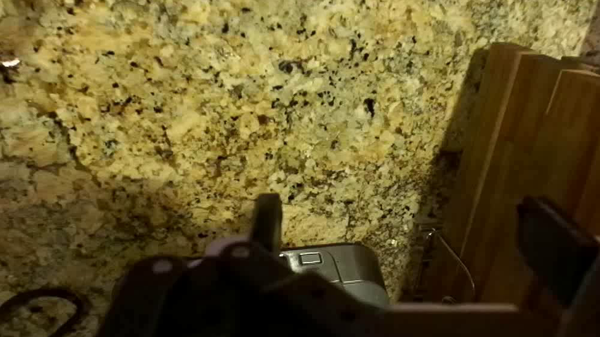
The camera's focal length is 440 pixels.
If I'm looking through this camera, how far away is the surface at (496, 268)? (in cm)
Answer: 42.4
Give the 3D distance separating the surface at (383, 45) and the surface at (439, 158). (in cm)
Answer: 15.4
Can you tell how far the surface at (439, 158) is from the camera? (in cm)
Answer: 50.0
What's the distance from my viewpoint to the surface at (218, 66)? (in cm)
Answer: 40.0
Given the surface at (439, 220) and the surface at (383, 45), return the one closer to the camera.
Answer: surface at (383, 45)
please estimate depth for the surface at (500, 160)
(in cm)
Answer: 41.2
